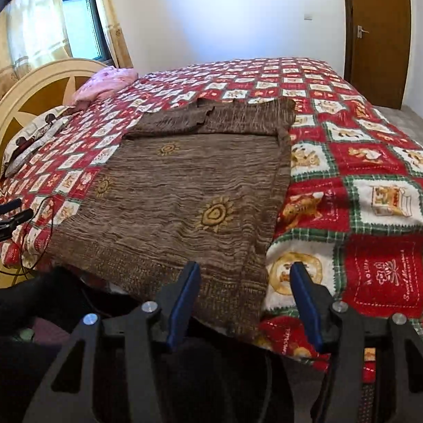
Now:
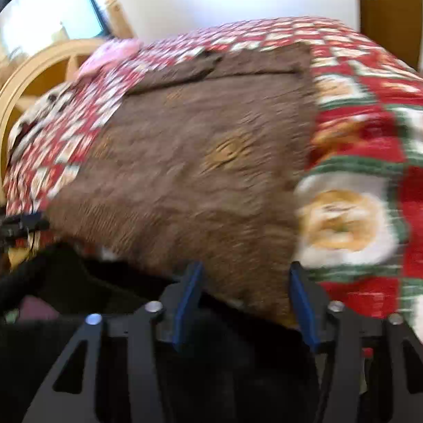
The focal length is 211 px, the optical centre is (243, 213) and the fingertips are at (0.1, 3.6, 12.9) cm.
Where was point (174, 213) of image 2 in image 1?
[175, 265]
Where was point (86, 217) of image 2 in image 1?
[96, 257]
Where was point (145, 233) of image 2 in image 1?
[152, 278]
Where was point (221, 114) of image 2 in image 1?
[210, 176]
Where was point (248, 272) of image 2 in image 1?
[229, 310]
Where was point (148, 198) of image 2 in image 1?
[152, 249]
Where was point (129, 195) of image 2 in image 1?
[134, 243]
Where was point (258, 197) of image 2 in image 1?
[238, 259]
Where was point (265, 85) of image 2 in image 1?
[248, 149]
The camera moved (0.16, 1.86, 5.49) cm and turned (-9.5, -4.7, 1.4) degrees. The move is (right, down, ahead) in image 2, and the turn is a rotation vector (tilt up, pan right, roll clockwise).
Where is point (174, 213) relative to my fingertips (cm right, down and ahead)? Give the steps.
Same point in image 1: (175, 265)
Lens distortion: too large to triangulate
Depth by eye ≈ 15.6 cm
Right of the camera ≈ -5.3 cm
Down from the camera ≈ 0.0 cm
From the fingertips = (right, down, depth) - fingertips = (-5.3, 0.0, 15.6) - (0.1, 3.6, 12.9) = (-5.4, -3.6, 2.7) cm
Between the fingers? no
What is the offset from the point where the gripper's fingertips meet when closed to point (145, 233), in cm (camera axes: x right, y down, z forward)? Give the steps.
Same point in image 1: (152, 278)
Lens distortion: too large to triangulate
Depth by eye ≈ 15.4 cm
Right of the camera ≈ -7.7 cm
Down from the camera ≈ 1.6 cm
From the fingertips = (right, down, depth) - fingertips = (-7.7, 1.6, 15.4) - (0.1, 3.6, 12.9) = (-7.8, -2.0, 2.5) cm
Between the fingers? no
